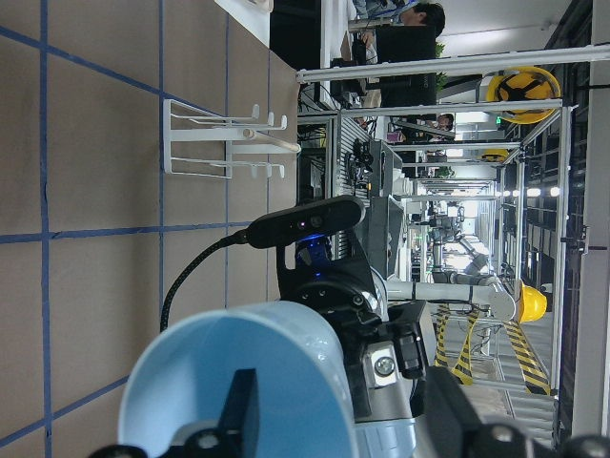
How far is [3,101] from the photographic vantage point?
504mm

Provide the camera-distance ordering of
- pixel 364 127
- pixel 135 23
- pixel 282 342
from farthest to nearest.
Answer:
1. pixel 364 127
2. pixel 135 23
3. pixel 282 342

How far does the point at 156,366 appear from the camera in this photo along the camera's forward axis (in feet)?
0.552

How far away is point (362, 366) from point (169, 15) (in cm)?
76.6

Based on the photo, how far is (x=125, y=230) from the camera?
70.2 cm

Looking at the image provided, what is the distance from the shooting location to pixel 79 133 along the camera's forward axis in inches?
23.97

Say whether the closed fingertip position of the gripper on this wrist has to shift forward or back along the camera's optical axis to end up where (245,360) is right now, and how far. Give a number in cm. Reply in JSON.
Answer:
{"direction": "forward", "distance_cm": 4.3}

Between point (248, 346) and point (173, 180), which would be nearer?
point (248, 346)

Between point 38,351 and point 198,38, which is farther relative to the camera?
point 198,38

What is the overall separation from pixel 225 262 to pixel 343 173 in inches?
48.20

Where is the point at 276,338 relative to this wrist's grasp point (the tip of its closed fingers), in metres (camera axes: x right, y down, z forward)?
(-0.026, -0.009, 0.040)

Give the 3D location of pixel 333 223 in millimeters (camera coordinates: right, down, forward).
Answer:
(18, -5, 315)

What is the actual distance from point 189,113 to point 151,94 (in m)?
0.116

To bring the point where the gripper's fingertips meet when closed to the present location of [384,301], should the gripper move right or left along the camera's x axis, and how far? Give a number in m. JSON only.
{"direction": "right", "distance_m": 0.049}

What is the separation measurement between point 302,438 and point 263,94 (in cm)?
109.5

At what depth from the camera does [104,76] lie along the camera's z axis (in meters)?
0.648

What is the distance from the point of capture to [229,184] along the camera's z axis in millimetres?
1017

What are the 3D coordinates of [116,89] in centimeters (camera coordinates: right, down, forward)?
(-29.0, -21.5, 67.2)

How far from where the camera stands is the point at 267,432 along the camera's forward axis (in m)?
0.198

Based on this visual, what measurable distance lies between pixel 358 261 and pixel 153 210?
1.765ft

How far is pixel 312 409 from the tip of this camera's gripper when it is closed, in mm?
36

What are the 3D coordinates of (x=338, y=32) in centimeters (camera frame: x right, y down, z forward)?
(15.7, -99.5, 222.4)

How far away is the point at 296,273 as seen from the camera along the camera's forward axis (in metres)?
0.319

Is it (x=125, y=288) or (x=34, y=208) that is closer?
(x=34, y=208)

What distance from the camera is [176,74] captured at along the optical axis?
81.6 centimetres

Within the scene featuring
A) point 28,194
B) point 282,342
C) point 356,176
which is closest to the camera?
point 282,342

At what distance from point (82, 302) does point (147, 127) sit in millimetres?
304
